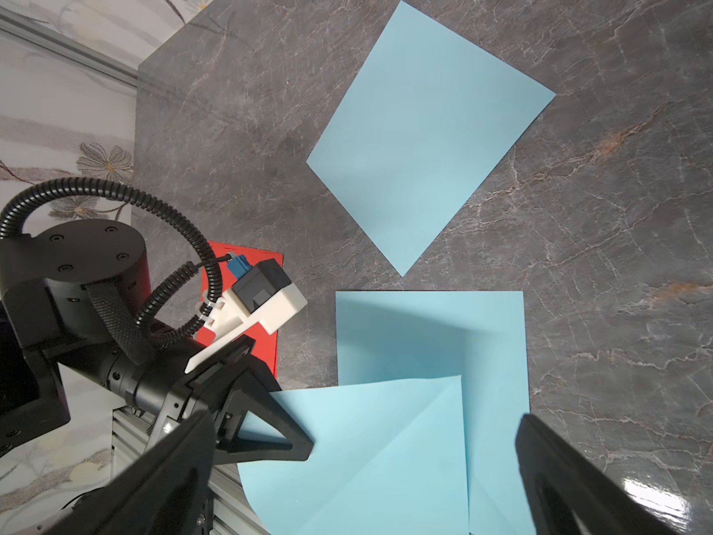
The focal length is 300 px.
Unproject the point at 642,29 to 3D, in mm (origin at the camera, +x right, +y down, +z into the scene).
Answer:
(196, -152, 198)

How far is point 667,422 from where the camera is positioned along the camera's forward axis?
0.190 m

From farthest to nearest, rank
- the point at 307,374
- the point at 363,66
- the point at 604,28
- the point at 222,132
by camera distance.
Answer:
the point at 222,132 > the point at 307,374 > the point at 363,66 > the point at 604,28

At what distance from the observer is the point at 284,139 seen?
402 millimetres

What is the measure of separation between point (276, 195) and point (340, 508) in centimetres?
33.5

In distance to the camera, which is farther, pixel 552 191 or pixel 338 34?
pixel 338 34

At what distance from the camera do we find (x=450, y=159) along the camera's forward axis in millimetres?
272

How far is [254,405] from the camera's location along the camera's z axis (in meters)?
0.229

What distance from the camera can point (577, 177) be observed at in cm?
21.8

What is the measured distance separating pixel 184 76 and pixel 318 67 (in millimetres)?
361

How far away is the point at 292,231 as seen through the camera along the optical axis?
39.0 cm

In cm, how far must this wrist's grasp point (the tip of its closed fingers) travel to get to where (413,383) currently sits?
16.0

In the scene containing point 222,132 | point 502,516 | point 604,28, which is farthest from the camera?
point 222,132

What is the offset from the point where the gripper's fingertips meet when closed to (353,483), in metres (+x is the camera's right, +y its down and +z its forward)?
(-0.005, 0.123, 0.164)

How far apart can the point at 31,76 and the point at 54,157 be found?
0.146 m

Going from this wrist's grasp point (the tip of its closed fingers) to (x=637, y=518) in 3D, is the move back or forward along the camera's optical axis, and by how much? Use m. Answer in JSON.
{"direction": "back", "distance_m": 0.037}

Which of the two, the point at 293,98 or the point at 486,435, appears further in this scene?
the point at 293,98

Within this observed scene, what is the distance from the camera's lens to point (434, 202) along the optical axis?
280mm

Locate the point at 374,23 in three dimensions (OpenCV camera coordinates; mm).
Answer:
(20, -248, 322)

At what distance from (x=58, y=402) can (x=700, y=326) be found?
0.418 meters

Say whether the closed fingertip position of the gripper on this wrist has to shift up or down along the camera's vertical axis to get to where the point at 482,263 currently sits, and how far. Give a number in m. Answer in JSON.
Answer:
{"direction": "up", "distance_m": 0.052}

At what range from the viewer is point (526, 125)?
237 mm

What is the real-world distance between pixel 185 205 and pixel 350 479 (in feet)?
1.666

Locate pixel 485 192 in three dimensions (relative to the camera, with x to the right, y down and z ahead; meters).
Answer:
(0.111, -0.060, 0.255)

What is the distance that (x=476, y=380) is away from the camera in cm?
25.6

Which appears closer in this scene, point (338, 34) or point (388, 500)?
point (388, 500)

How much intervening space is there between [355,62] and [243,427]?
358 millimetres
